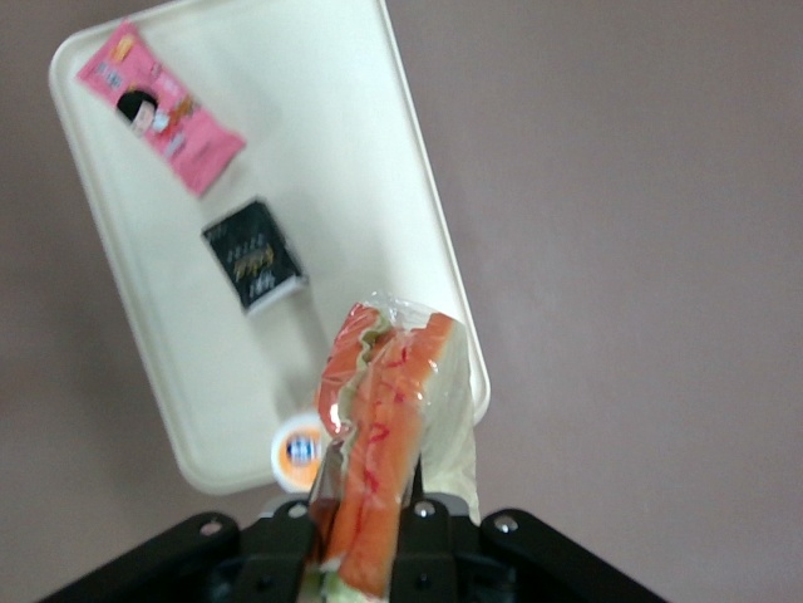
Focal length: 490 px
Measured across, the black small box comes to 51 mm.
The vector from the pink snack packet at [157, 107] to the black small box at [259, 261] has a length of 130 mm.
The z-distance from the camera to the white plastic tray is 375 mm.
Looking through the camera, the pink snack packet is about 343 mm away.
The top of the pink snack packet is 38 mm above the table.
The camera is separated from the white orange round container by 321 mm.
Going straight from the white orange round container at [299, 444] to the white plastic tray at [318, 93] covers 263 mm.
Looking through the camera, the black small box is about 362 mm away.
